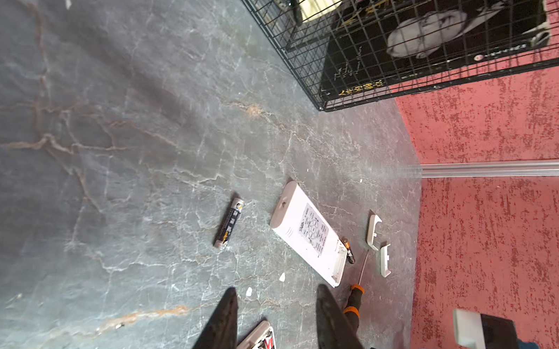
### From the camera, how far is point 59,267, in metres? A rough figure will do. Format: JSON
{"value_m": 0.13}

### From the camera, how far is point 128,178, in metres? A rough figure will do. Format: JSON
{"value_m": 0.15}

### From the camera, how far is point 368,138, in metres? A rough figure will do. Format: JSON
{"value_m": 0.46}

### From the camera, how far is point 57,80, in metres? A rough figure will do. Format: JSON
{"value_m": 0.12}

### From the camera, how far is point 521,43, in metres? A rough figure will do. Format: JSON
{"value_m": 0.19}

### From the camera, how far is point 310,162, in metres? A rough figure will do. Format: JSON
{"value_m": 0.31}

